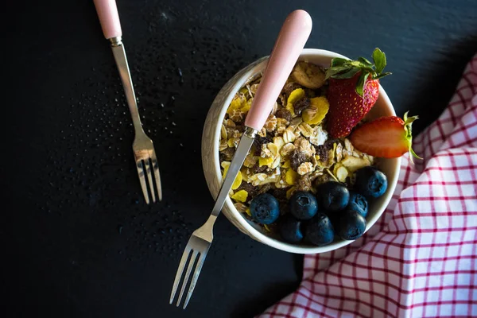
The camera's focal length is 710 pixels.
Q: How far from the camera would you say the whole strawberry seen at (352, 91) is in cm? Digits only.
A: 36.0
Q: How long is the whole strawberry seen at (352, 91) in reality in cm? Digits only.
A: 4.9
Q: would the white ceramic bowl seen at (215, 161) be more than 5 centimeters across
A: Yes
